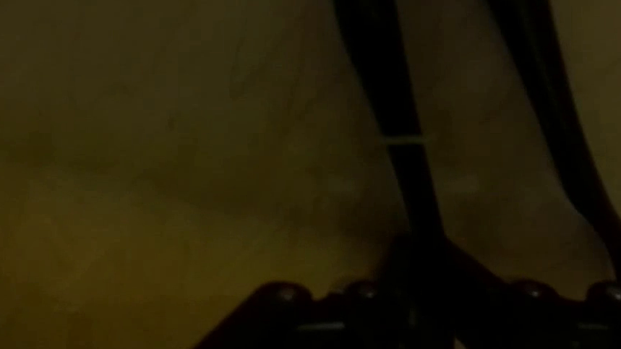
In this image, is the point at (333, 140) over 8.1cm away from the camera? Yes
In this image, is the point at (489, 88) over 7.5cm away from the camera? Yes
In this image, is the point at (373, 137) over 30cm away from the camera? No
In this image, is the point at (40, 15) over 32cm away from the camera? No
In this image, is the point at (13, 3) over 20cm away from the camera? No
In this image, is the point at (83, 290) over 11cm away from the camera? Yes
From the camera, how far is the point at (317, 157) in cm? 15.2
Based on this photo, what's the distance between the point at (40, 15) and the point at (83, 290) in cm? 8.5
